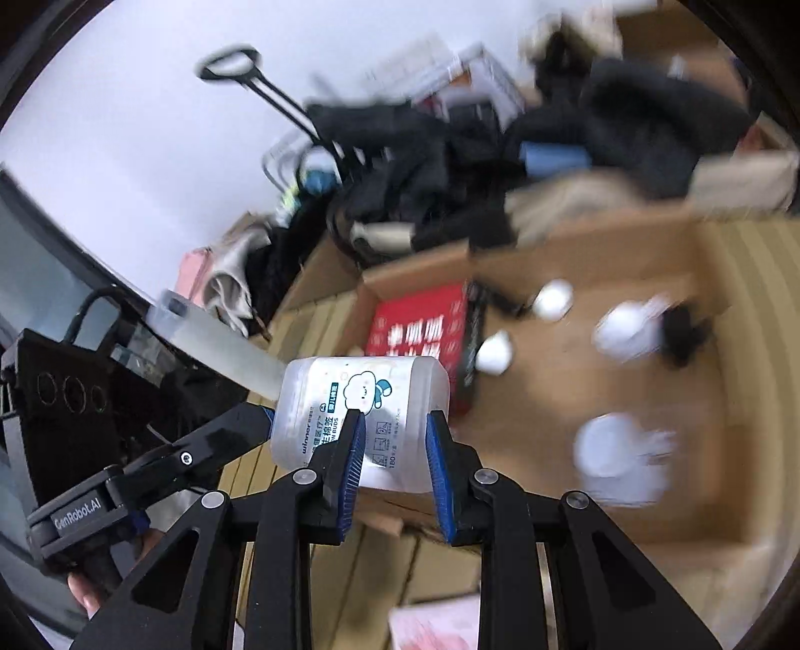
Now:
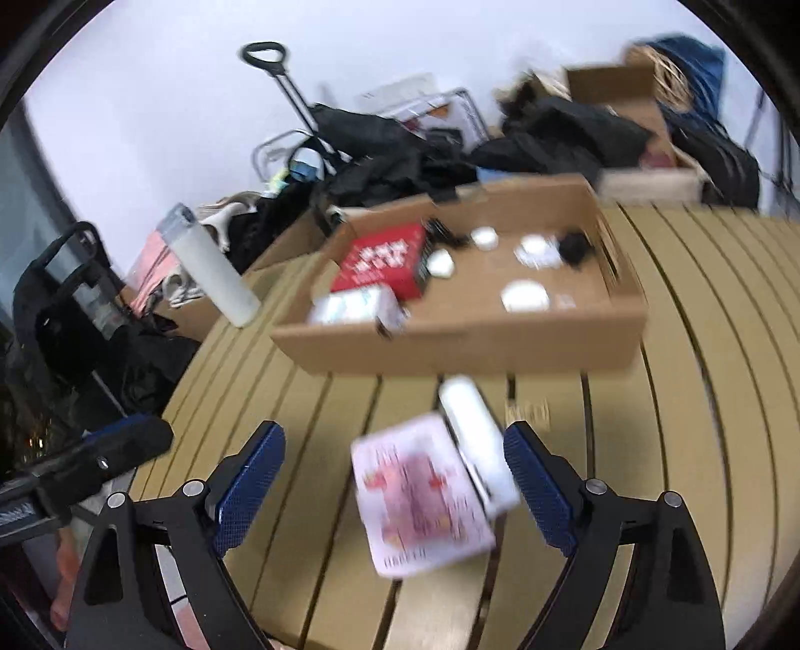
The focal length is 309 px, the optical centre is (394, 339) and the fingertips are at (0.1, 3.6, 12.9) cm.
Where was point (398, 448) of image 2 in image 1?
[435, 625]
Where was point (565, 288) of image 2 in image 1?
[663, 401]
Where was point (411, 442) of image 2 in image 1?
[448, 623]
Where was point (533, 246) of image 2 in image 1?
[620, 324]
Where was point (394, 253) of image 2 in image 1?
[431, 339]
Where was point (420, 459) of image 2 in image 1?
[454, 639]
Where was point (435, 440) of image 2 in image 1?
[471, 623]
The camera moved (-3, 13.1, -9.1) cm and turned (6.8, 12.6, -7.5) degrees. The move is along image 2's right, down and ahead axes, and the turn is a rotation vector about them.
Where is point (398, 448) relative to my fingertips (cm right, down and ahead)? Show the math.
In image 1: (435, 625)
Lens distortion: too large to triangulate
Depth: about 20.6 cm
Right of the camera: about 0.3 cm
Down from the camera: about 7.6 cm
Offset = (right, down, depth) - fingertips = (0.3, 7.6, 20.6) - (0.1, 3.6, 12.9) = (0.2, 4.0, 7.7) cm
If I closed now, would that point be between the fingertips? no
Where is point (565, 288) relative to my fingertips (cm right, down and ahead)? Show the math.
In image 1: (663, 401)
Lens distortion: too large to triangulate
Depth: about 25.9 cm
Right of the camera: about 16.3 cm
Down from the camera: about -4.9 cm
Offset = (right, down, depth) - fingertips = (16.3, -4.9, 25.9) - (0.1, 3.6, 12.9) = (16.2, -8.5, 13.0) cm
If I closed now, would that point be between the fingertips? no
